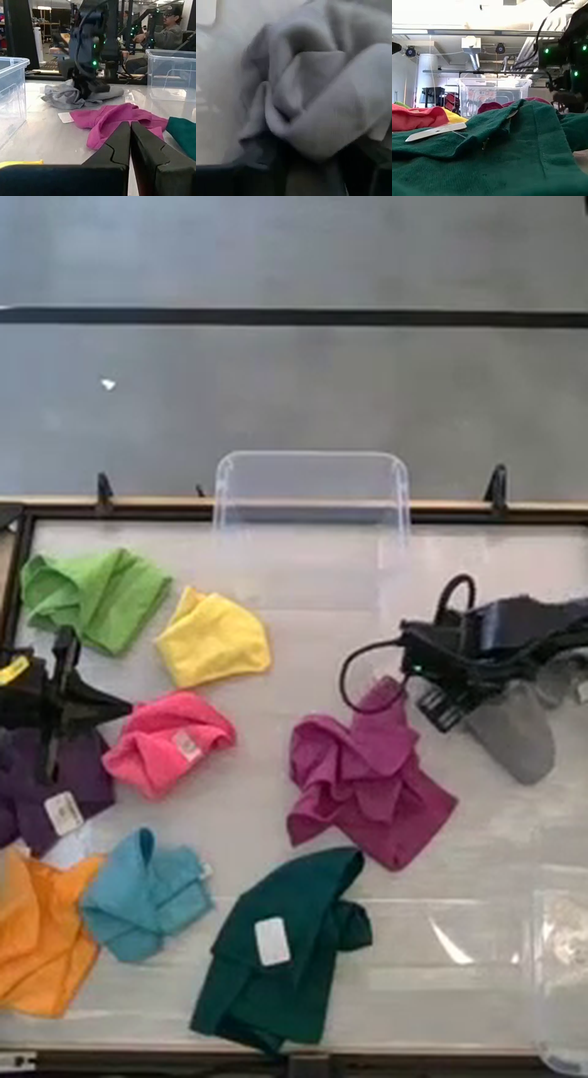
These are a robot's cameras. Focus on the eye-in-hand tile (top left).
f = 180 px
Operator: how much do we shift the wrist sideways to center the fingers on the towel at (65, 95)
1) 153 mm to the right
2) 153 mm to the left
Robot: 2)
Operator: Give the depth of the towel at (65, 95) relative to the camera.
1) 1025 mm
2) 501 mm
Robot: 2)
